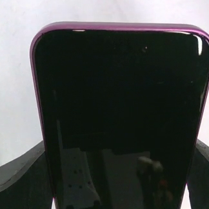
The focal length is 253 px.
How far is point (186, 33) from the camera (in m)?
0.094
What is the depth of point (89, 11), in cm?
28.6
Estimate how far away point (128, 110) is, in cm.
10.4
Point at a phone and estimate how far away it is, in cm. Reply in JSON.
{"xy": [122, 139], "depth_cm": 11.0}
